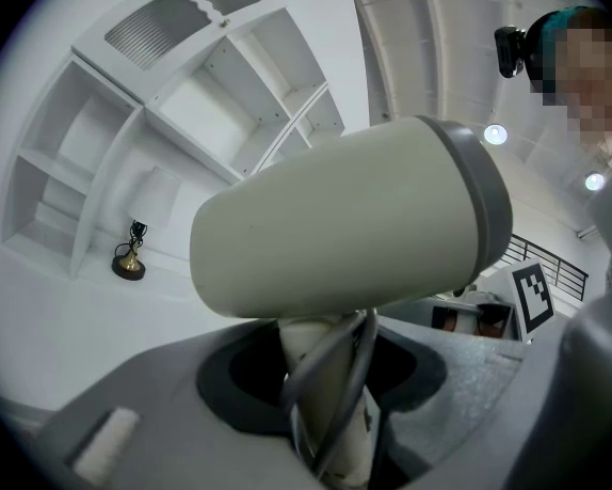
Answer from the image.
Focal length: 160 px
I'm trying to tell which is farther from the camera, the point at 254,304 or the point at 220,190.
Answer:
The point at 220,190.
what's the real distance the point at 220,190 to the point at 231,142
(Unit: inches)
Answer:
About 9.0 inches.
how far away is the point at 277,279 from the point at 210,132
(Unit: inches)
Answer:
About 30.6 inches.
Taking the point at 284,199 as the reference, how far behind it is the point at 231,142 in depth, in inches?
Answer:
About 21.9 inches.
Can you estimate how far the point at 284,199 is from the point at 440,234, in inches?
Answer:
About 2.3 inches.
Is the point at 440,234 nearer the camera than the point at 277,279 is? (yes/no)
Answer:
Yes.
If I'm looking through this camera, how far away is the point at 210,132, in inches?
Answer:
About 21.1 inches.
